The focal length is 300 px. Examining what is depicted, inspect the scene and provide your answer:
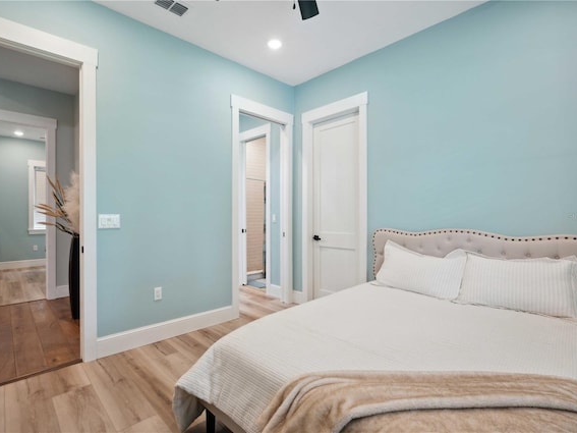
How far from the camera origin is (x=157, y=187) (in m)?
2.70

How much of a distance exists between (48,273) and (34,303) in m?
0.40

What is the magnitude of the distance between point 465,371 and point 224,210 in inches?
98.7

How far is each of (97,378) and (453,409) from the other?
223cm

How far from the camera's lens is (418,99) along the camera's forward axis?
9.32 feet

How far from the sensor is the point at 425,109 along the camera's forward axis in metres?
2.80

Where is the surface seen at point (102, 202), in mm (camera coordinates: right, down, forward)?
(-1507, -116, 2375)

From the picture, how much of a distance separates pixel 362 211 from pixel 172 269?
6.63 feet

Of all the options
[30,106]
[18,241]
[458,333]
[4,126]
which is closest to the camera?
[458,333]

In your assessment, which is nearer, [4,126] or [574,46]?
[574,46]

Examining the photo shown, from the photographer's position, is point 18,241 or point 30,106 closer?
point 30,106

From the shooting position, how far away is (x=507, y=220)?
2.36 meters

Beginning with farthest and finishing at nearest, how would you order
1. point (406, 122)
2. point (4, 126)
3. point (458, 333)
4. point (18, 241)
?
1. point (18, 241)
2. point (4, 126)
3. point (406, 122)
4. point (458, 333)

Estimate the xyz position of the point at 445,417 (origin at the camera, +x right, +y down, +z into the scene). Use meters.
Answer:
(0.46, 0.59, 0.89)

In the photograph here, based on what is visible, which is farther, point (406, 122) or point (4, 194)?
point (4, 194)

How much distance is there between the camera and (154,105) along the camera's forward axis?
2670mm

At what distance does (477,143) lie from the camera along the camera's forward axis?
2487 millimetres

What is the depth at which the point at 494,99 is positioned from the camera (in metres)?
2.41

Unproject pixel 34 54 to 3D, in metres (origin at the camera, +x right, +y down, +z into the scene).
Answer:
(-1.85, -1.18, 2.12)

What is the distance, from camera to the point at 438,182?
2727 millimetres

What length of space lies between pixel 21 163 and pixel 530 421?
26.6 feet

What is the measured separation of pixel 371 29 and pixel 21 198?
7119 millimetres

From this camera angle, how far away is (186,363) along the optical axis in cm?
231
